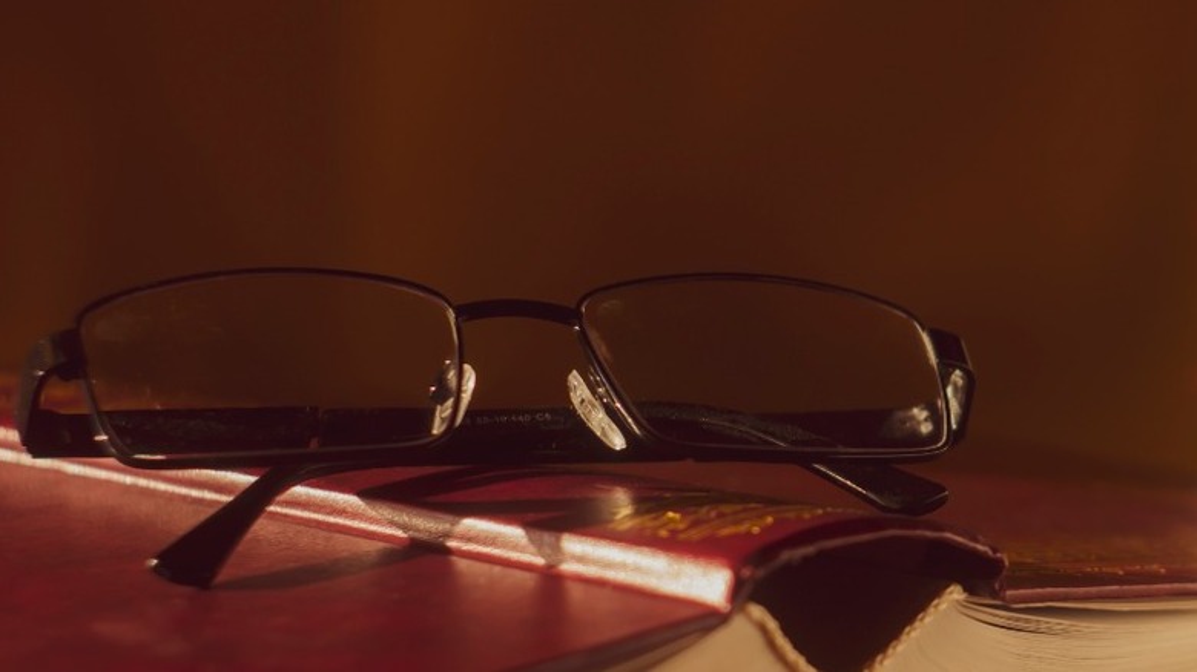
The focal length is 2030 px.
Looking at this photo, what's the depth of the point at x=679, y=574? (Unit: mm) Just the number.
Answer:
227
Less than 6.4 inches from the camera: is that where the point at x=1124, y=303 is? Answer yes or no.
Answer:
No
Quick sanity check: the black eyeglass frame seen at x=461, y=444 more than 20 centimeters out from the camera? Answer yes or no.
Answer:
Yes
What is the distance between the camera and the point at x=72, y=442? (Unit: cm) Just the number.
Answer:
26.4
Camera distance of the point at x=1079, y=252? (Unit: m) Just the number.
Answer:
0.389
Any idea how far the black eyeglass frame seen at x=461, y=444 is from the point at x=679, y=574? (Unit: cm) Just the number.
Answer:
6.2
